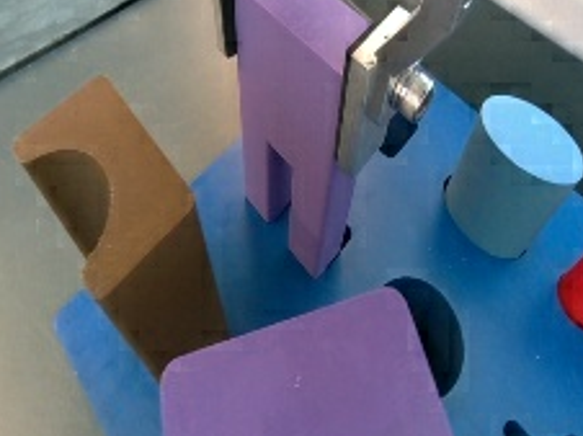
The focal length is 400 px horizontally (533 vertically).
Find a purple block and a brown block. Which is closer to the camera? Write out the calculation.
Purple block: at (336, 401), depth ≈ 7.7 cm
Brown block: at (132, 218), depth ≈ 9.7 cm
Compare the depths: 7.7 < 9.7
Closer to the camera: purple block
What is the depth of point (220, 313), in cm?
14.1
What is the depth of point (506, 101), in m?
0.178
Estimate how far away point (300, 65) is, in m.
0.128
